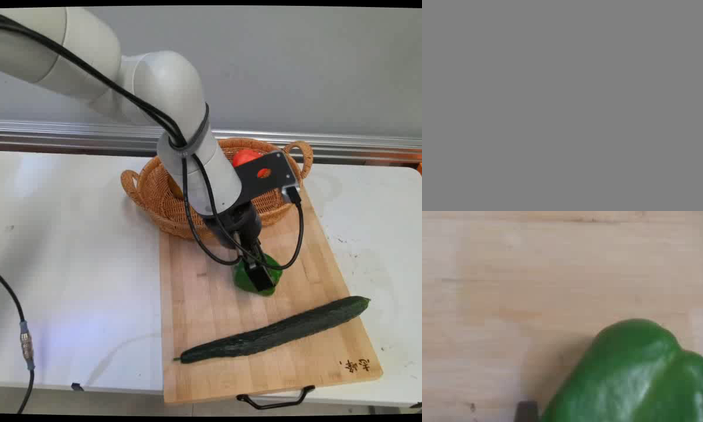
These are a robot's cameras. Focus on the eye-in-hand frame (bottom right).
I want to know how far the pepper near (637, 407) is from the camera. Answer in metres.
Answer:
approx. 0.21 metres
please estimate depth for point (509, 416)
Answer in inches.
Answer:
approx. 10 inches
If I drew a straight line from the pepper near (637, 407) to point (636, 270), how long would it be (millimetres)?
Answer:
approx. 92 millimetres
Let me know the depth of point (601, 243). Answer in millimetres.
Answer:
approx. 277 millimetres
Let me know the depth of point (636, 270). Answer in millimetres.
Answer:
approx. 275 millimetres
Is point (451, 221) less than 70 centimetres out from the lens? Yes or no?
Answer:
yes
